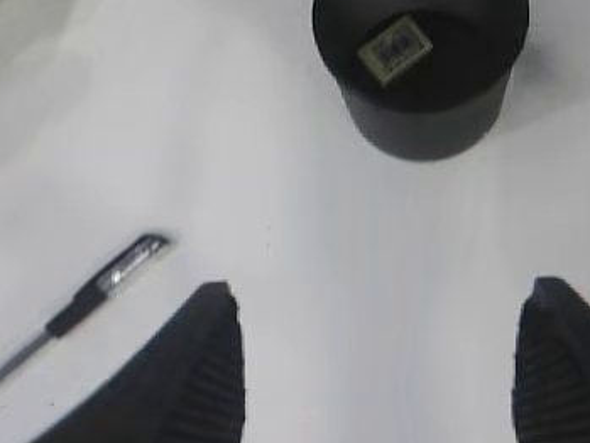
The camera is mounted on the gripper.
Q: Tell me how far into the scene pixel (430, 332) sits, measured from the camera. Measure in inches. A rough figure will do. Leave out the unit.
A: 16
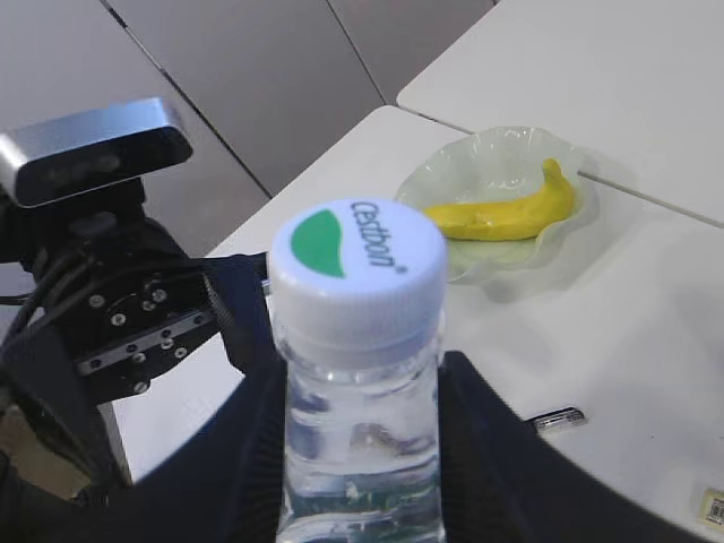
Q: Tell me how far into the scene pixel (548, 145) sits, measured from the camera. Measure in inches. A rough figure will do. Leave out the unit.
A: 24
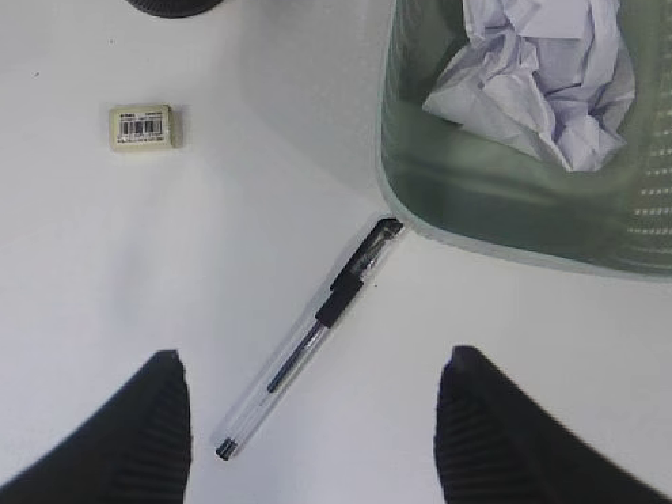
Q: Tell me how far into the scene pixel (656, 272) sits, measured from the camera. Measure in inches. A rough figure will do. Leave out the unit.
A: 11
